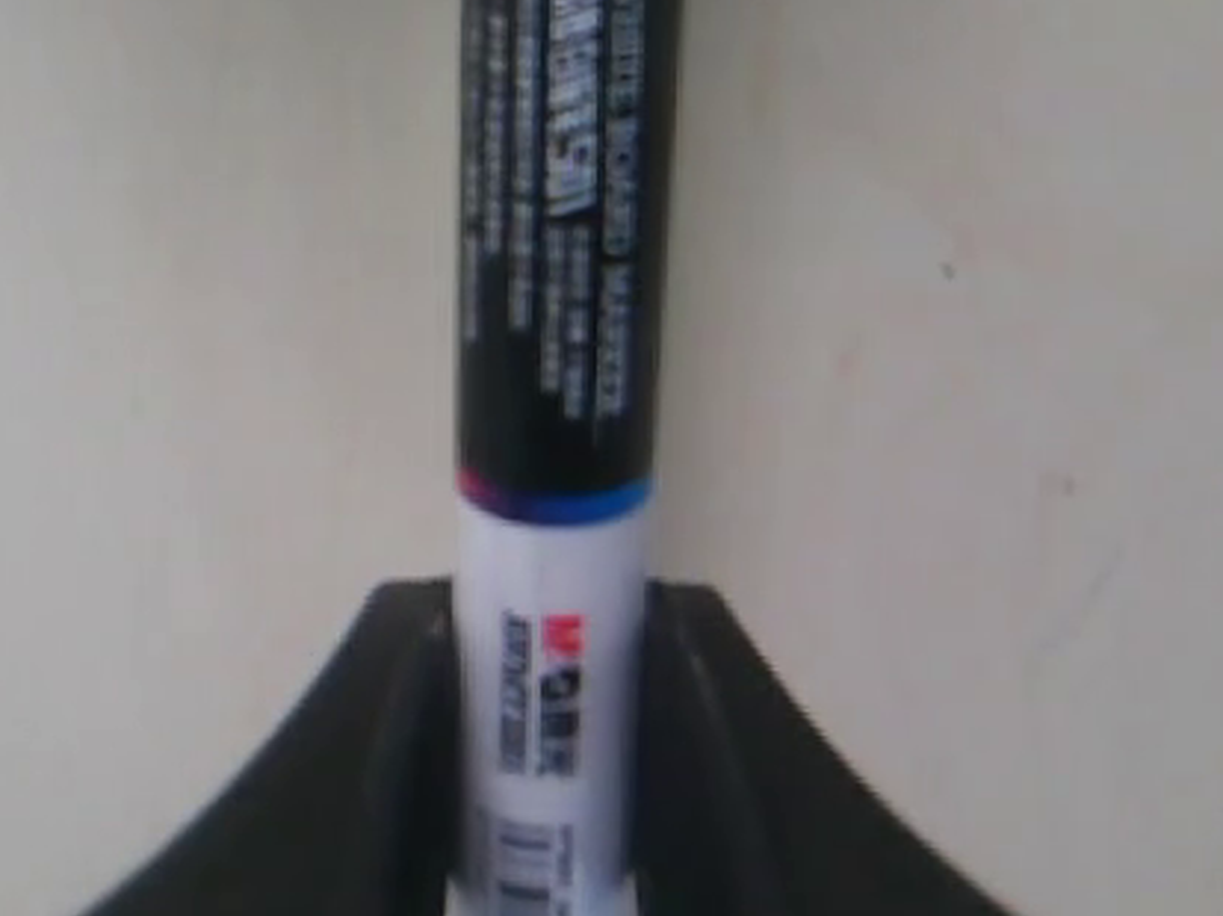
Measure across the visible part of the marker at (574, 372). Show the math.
Physical size ≈ 1.3 cm
Opposite edges: (460, 371), (655, 373)
Size in pixels = √((655 - 460)² + (373 - 371)²) = 195 px
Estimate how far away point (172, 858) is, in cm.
7.7
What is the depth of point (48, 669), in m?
0.17
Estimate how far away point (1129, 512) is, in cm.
12.5
